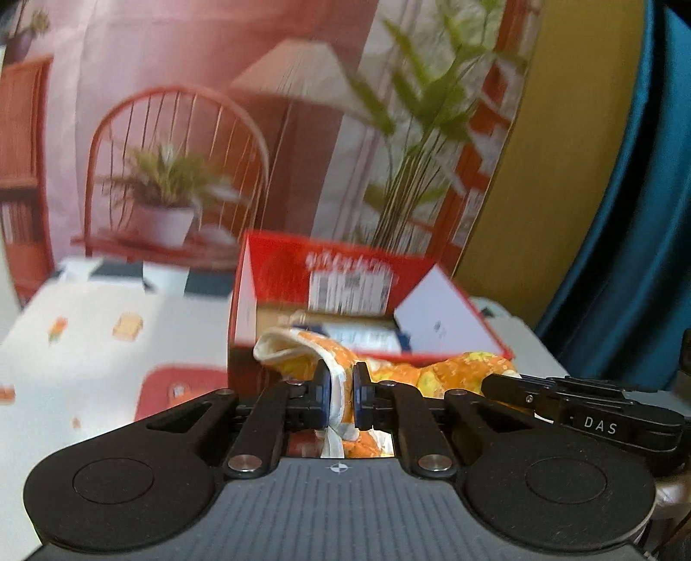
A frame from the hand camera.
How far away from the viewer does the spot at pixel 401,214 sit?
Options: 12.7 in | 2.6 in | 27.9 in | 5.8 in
27.9 in
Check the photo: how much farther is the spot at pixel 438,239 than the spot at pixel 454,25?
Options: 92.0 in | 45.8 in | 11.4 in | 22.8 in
11.4 in
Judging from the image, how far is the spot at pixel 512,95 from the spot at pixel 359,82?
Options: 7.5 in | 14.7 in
14.7 in
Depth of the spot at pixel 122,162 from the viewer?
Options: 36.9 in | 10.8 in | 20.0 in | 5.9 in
20.0 in
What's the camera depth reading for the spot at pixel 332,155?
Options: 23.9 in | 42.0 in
23.9 in
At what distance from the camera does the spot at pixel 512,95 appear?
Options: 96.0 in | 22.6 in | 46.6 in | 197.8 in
22.6 in
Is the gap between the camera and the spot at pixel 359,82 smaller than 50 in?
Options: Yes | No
Yes
